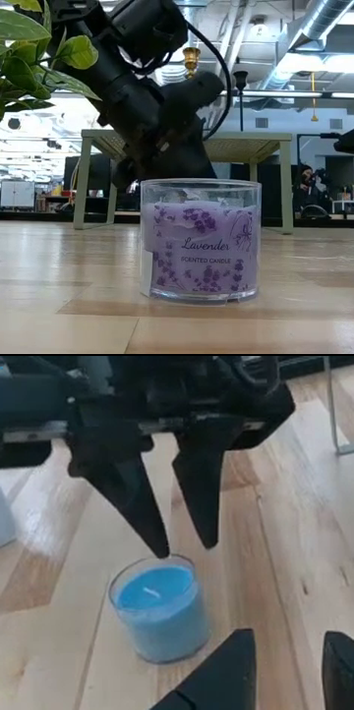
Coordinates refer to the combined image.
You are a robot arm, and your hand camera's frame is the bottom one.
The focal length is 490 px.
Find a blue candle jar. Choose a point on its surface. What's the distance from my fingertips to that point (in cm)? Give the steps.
Where the fingertips would meet: pixel (289, 651), depth ≈ 10.9 cm
Blue candle jar: pixel (162, 608), depth ≈ 26.5 cm
Ahead = object depth − fingertip depth = 26.5 − 10.9 = 15.6 cm
Right of the fingertips ≈ -5.4 cm
Down from the fingertips ≈ 0.4 cm
Straight-line distance = √(ahead² + right² + down²) = √(15.6² + (-5.4)² + 0.4²) = 16.5 cm
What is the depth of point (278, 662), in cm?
27.0
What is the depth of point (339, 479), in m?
0.422
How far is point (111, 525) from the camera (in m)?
0.435
